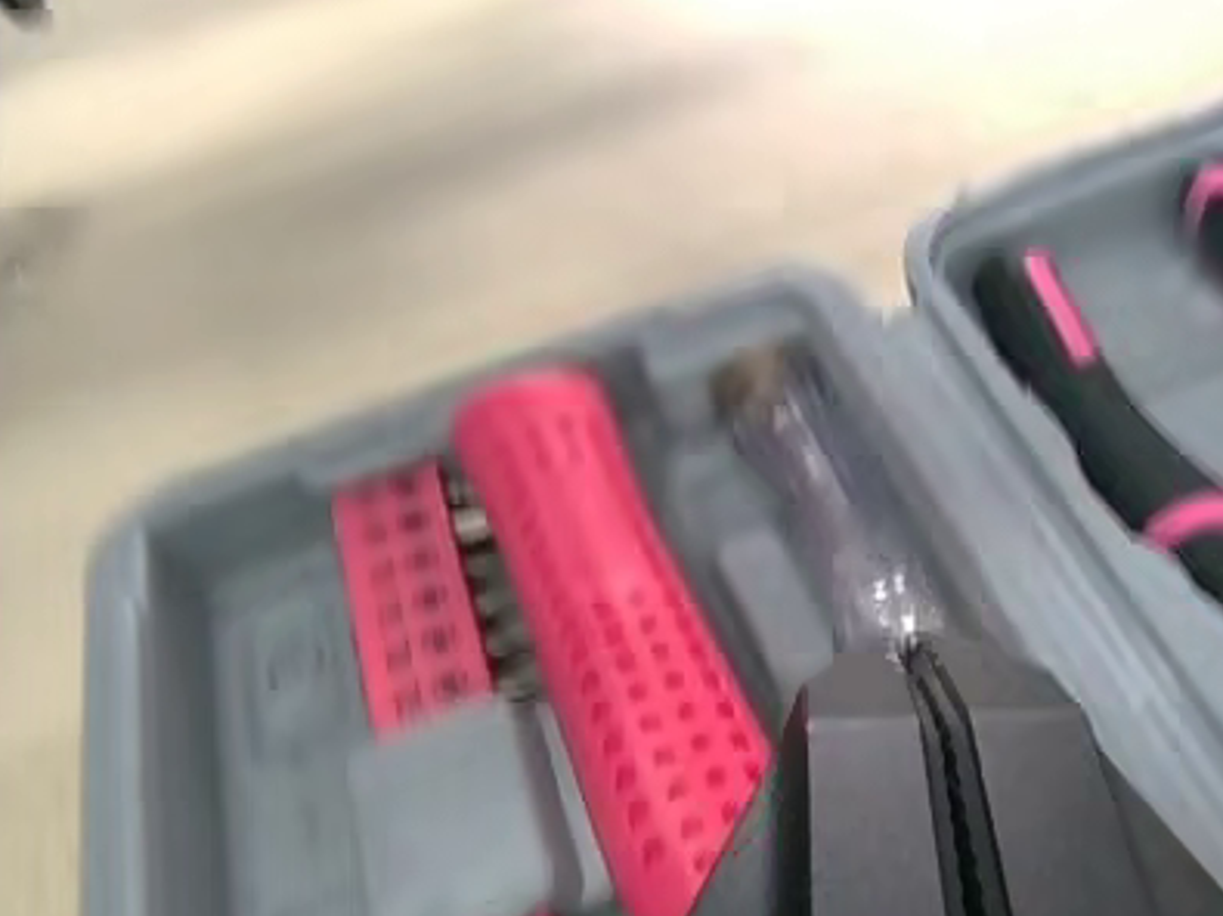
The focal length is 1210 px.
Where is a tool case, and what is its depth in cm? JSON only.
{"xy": [292, 849], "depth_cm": 15.6}
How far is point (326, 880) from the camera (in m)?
0.154
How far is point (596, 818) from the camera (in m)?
0.140
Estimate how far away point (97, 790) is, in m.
0.151
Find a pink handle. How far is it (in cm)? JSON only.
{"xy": [670, 753], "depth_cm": 13.9}
